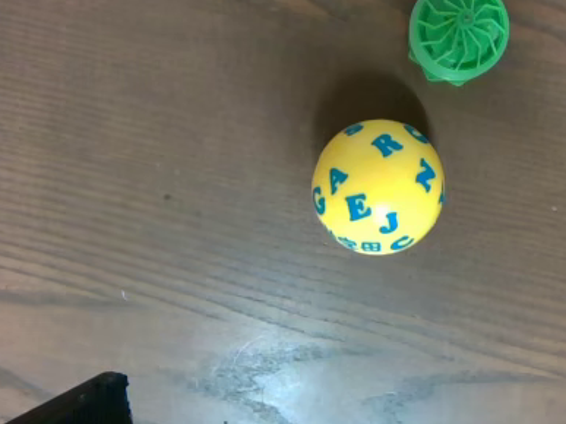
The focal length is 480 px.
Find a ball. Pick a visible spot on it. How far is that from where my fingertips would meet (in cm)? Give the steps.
Where the fingertips would meet: pixel (345, 399), depth ≈ 9.5 cm
Ball: pixel (378, 186), depth ≈ 20.8 cm
Forward = object depth − fingertip depth = 20.8 − 9.5 = 11.3 cm
Right of the fingertips ≈ 1.3 cm
Down from the fingertips ≈ -5.3 cm
Distance = √(forward² + right² + down²) = √(11.3² + 1.3² + (-5.3)²) = 12.5 cm
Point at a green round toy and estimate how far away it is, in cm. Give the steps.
Pixel: (458, 25)
Edge pixels: (410, 31), (508, 31)
Apparent span = 508 − 410 = 98 px
True span ≈ 5.0 cm
Distance = focal length × true span / apparent span = 480 × 5.0 / 98 = 24.5 cm
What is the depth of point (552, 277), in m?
0.276
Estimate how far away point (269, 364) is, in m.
0.276
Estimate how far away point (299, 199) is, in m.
0.271
